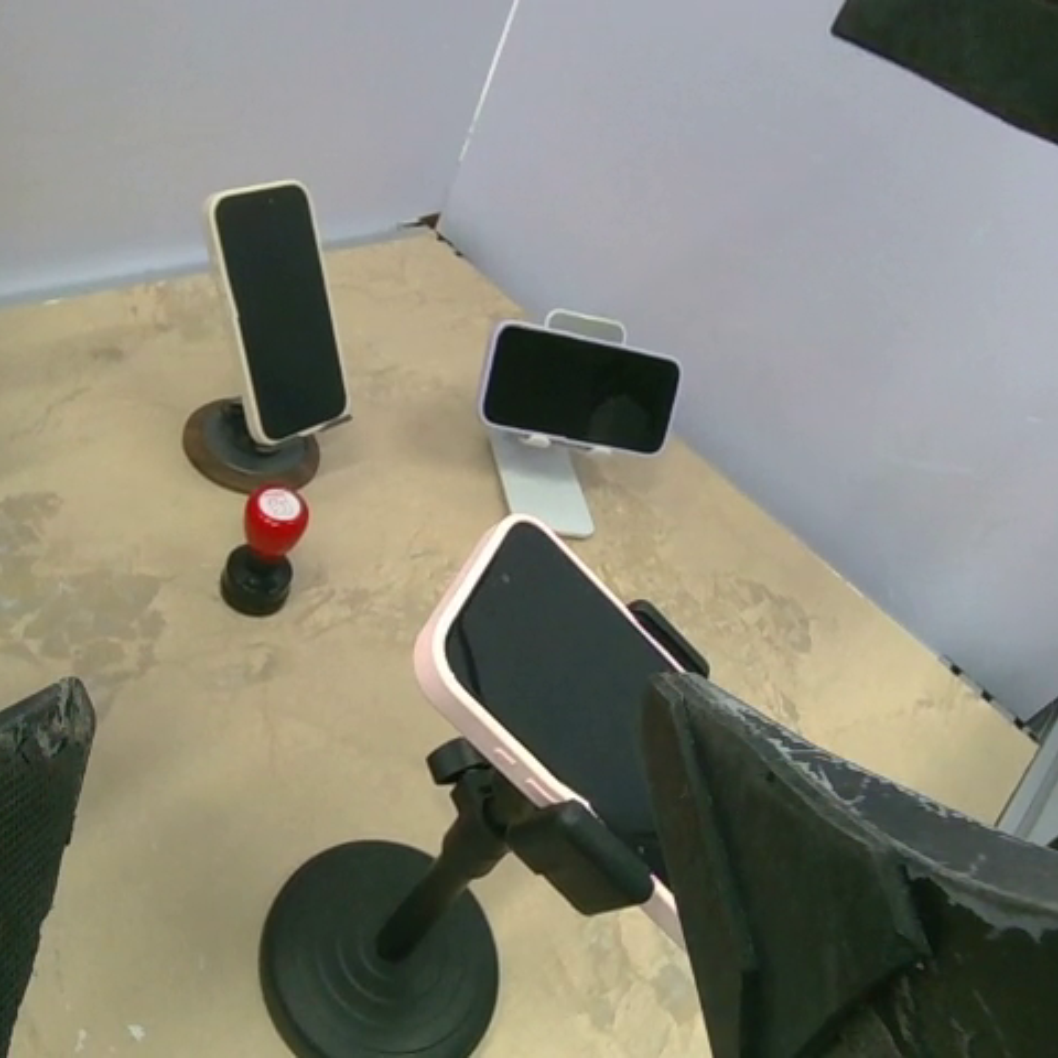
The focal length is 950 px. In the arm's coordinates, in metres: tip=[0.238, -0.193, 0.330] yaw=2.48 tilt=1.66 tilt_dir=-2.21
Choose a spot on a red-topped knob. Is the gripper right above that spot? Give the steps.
Red-topped knob: pixel (272, 512)
Spot straight below the gripper: below the picture
Offset right in the picture ≈ -0.010 m
Offset up in the picture ≈ 0.295 m
Picture right, in the arm's axes = (cos(yaw), sin(yaw)) = (cos(2.48), sin(2.48)) = (-0.789, 0.614)
Picture up, in the arm's axes = (-sin(yaw), cos(yaw)) = (-0.614, -0.789)
Move = offset right · picture right + offset up · picture up = -0.010 · (-0.789, 0.614) + 0.295 · (-0.614, -0.789) = (-0.173, -0.239) m
New position = tip + move = (0.238, -0.193) + (-0.173, -0.239) = (0.065, -0.432) m
Length of the move = √((-0.173)² + (-0.239)²) = 0.295 m
Lined up (within 0.02 m)? 0.295 ≥ 0.02, so no
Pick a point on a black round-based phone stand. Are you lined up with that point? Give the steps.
Black round-based phone stand: pixel (358, 1003)
Spot straight below the gripper: below the picture
Offset right in the picture ≈ 0.069 m
Offset up in the picture ≈ 0.075 m
Picture right, in the arm's axes = (cos(yaw), sin(yaw)) = (cos(2.48), sin(2.48)) = (-0.789, 0.614)
Picture up, in the arm's axes = (-sin(yaw), cos(yaw)) = (-0.614, -0.789)
Move = offset right · picture right + offset up · picture up = 0.069 · (-0.789, 0.614) + 0.075 · (-0.614, -0.789) = (-0.100, -0.017) m
New position = tip + move = (0.238, -0.193) + (-0.100, -0.017) = (0.138, -0.210) m
Length of the move = √((-0.100)² + (-0.017)²) = 0.101 m
Lined up (within 0.02 m)? 0.101 ≥ 0.02, so no
